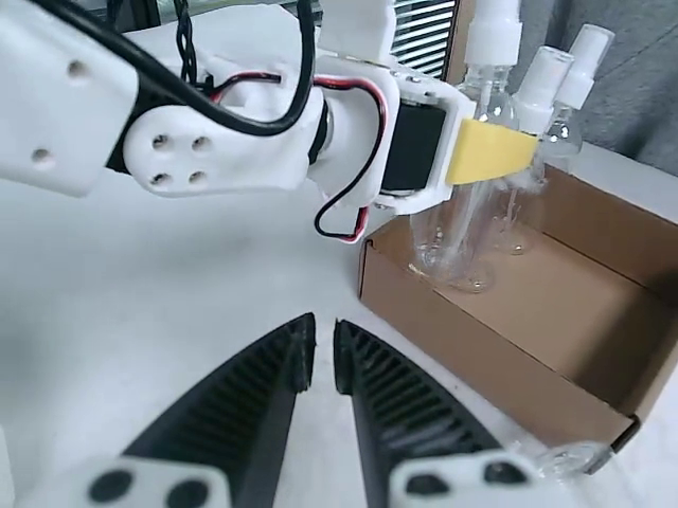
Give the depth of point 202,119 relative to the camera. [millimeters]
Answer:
Approximately 127 millimeters.
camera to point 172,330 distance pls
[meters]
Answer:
Looks like 0.276 meters.
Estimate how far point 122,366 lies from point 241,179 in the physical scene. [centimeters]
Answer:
Roughly 16.6 centimeters.
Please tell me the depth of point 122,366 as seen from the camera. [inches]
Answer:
I'd estimate 10.1 inches.
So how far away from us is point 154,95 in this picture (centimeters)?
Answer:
Looks like 12.0 centimeters.
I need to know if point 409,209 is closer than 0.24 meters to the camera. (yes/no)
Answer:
yes
